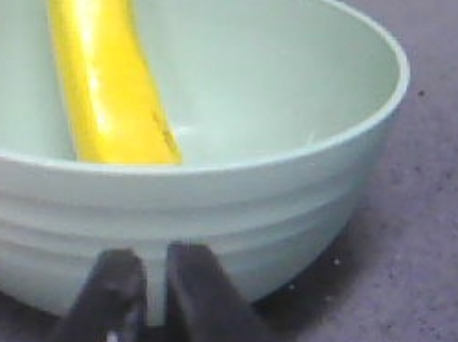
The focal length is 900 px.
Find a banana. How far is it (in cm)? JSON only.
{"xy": [118, 120], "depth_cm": 36.9}
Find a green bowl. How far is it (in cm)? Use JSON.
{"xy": [282, 83], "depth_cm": 40.2}
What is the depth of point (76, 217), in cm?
26.4
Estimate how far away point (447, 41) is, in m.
0.647
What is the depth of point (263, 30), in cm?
40.9
